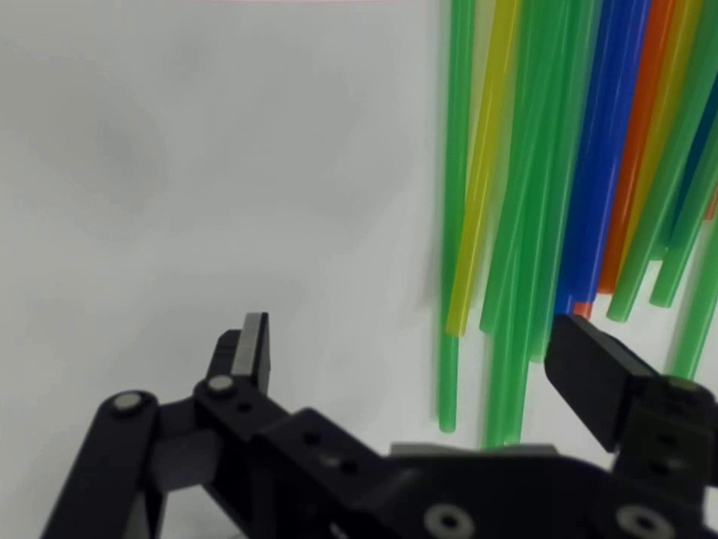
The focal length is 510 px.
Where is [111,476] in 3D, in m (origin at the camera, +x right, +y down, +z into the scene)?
(-0.042, 0.035, 0.082)

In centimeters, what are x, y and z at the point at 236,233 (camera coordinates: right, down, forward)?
(-5.0, -1.5, 20.5)

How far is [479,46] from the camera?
0.628 feet

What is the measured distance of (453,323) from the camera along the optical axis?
0.228m

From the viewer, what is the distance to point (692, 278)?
239 mm

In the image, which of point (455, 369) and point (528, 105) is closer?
point (528, 105)

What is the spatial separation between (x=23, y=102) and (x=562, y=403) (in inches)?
10.47

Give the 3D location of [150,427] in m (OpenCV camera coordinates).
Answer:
(-0.041, 0.031, 0.097)

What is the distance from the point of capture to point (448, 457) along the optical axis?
0.089m

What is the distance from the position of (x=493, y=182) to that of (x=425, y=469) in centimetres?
14.6

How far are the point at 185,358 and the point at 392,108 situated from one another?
0.452 feet

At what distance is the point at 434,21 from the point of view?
0.186 metres

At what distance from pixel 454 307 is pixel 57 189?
169 mm

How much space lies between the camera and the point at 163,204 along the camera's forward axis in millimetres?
197

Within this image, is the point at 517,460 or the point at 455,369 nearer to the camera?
the point at 517,460

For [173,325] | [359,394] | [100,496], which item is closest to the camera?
[100,496]

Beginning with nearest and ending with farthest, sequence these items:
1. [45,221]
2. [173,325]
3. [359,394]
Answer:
1. [45,221]
2. [173,325]
3. [359,394]

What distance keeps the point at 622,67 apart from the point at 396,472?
0.573ft

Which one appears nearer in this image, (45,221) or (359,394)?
(45,221)

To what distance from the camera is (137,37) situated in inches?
6.83

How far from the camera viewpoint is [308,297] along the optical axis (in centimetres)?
22.0

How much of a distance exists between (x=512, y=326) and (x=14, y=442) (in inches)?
9.35

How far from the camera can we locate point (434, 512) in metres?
0.074
